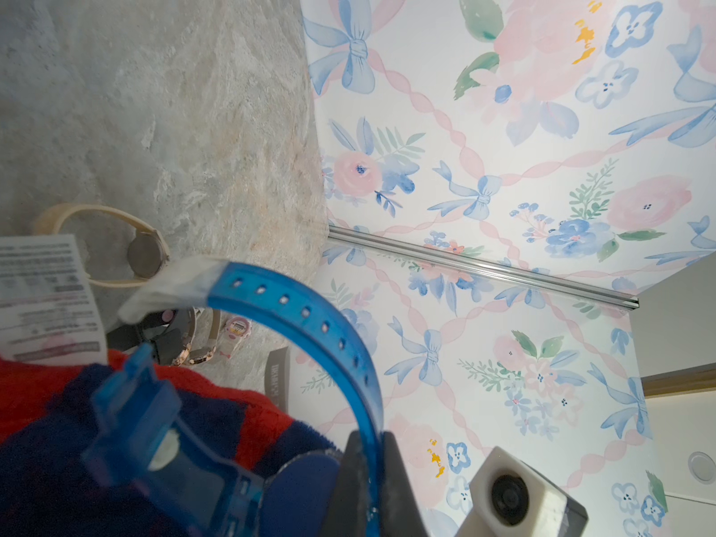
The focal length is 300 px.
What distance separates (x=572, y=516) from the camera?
13.2 centimetres

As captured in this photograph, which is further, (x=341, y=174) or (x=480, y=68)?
(x=341, y=174)

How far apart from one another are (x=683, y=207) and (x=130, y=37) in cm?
90.0

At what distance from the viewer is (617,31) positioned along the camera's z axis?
1.307 ft

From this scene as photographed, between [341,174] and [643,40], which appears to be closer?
[643,40]

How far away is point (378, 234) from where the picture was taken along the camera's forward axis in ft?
2.938

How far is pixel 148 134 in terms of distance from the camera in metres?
0.235

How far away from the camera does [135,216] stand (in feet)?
0.783

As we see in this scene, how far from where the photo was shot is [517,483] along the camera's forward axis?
135mm

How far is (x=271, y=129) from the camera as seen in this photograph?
1.369ft

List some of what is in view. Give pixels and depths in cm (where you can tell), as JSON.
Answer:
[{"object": "translucent blue watch", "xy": [301, 320], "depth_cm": 7.7}, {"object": "small pink digital watch", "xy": [237, 332]}]

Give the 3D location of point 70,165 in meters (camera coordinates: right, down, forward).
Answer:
(-0.169, -0.057, 0.187)

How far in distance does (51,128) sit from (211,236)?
16.5 cm

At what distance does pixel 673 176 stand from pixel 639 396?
1.750 ft

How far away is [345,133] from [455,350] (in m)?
0.578

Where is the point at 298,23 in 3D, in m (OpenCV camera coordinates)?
(-0.083, -0.325, 0.437)

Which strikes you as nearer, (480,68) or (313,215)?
(480,68)

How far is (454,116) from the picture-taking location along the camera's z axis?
551 mm
